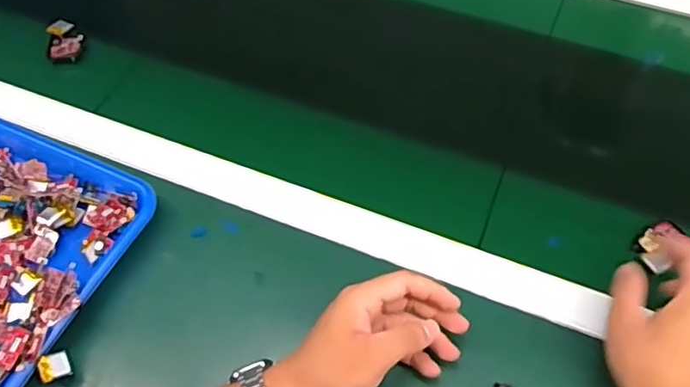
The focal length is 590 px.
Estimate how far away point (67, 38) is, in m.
0.649
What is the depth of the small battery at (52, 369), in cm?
44.9
